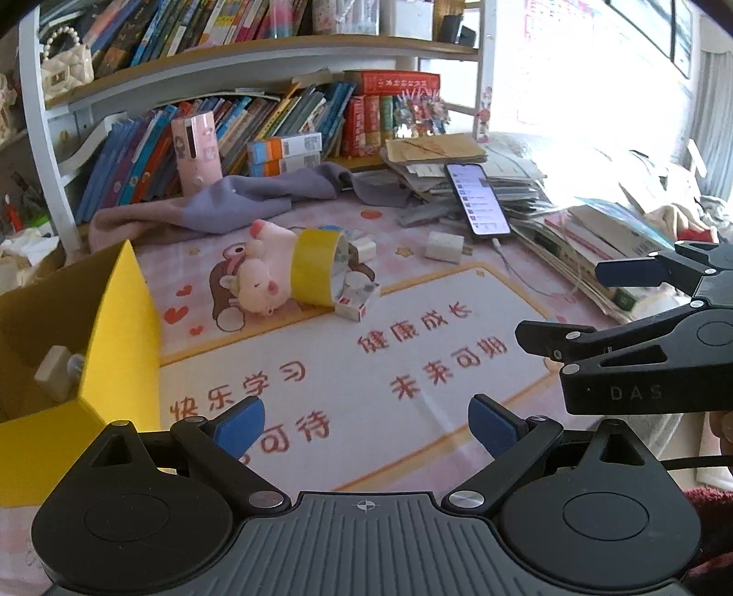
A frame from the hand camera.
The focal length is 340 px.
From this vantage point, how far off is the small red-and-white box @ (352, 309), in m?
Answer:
Around 0.365m.
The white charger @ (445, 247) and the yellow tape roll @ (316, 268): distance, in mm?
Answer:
It's about 200mm.
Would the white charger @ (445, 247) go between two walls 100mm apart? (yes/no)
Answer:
Yes
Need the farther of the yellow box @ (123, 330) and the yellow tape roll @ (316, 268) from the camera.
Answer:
The yellow tape roll, by depth.
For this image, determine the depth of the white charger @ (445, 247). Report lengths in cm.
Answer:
I'd say 45.3cm.
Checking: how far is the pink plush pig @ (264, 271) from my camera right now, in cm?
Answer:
Maybe 34.4cm.
